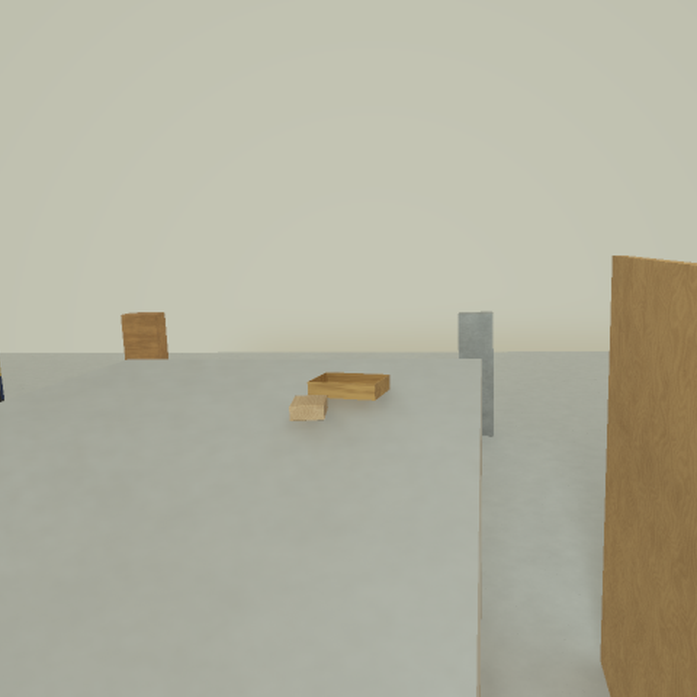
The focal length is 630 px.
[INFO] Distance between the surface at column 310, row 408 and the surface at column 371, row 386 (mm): 139
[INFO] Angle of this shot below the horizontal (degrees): 9
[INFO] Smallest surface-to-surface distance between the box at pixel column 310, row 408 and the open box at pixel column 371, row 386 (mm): 61
